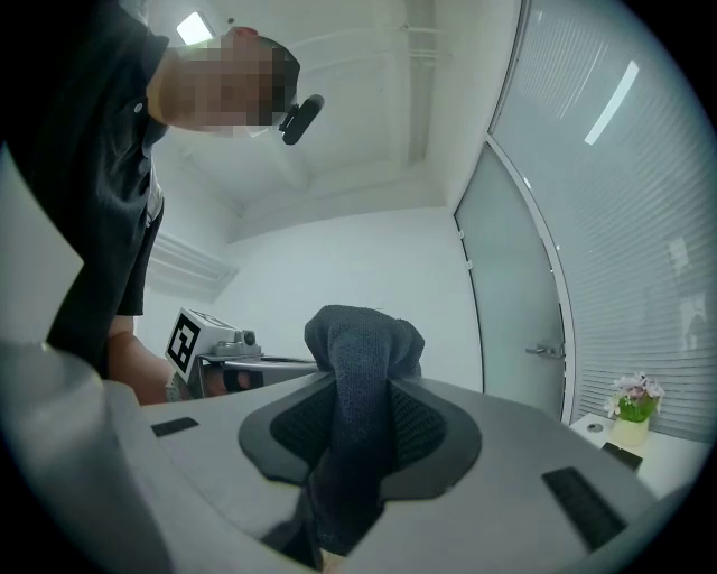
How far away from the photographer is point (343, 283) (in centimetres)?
167.1

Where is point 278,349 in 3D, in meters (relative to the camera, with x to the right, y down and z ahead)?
(-0.871, 0.659, 1.645)

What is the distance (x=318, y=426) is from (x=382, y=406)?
0.039 metres

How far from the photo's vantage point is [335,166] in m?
2.171

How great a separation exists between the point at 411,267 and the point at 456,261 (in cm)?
44.3

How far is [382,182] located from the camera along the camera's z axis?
199.5 centimetres

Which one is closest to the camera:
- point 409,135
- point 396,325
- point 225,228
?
point 396,325

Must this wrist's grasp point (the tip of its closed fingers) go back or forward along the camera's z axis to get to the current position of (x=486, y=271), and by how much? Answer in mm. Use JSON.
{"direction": "forward", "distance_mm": 1039}

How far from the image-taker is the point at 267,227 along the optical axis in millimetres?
2182

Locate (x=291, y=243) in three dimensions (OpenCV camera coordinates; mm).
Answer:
(-833, -532, 1947)

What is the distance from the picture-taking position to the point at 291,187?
231.7 centimetres

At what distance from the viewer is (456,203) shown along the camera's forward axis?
1433 mm

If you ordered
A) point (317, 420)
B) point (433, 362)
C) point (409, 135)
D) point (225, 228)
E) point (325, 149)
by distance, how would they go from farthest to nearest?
point (225, 228), point (325, 149), point (409, 135), point (433, 362), point (317, 420)

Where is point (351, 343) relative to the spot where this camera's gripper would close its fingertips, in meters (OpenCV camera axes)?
(0.002, -0.019, -0.008)

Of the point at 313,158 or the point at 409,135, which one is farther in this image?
the point at 313,158

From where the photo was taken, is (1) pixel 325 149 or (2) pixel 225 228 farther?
(2) pixel 225 228

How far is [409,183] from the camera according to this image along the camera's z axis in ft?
6.282

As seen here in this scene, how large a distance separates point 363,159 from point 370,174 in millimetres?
295

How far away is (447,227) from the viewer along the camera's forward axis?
5.194 ft

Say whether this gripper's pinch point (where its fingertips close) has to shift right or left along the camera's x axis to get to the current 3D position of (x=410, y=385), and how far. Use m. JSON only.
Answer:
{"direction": "right", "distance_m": 0.034}

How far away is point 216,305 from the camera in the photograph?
2.004 metres

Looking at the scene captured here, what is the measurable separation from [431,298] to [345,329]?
1.509 metres

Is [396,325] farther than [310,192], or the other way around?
[310,192]

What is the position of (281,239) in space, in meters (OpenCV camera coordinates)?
(-1.000, -0.614, 2.005)

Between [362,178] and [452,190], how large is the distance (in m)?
1.200

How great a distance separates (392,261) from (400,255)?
105 mm

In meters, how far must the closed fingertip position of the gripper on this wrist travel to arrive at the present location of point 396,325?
0.041
